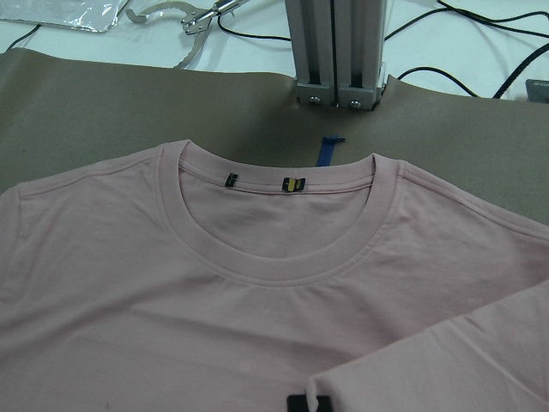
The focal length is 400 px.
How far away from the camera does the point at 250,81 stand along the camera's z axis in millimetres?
360

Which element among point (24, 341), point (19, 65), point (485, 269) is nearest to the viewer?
point (485, 269)

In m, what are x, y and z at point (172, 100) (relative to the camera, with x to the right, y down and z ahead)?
(-0.095, -0.096, 0.367)

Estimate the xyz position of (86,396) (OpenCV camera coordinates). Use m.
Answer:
(-0.122, 0.123, 0.255)

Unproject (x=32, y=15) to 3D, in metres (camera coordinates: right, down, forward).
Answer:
(-0.403, -0.312, 0.652)

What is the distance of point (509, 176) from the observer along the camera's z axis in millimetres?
278

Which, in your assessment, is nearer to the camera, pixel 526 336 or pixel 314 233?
pixel 526 336

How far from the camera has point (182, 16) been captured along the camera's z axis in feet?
1.93

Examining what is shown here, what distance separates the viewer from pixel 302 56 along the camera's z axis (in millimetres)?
288

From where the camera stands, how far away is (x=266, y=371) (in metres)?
0.24

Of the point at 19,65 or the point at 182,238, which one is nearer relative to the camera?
the point at 182,238

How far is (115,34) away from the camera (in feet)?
1.95

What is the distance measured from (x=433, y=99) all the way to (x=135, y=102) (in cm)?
26.4

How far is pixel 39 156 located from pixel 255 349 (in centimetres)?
26.8

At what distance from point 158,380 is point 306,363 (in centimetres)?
9.5

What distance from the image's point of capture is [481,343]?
0.22 m

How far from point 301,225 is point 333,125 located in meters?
0.09

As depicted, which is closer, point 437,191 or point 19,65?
point 437,191

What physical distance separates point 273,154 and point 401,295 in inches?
5.69

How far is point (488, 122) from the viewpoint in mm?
300

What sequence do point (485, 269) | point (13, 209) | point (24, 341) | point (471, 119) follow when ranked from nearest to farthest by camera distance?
point (485, 269) → point (24, 341) → point (471, 119) → point (13, 209)

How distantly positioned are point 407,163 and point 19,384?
0.31 metres

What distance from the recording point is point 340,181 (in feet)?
0.97
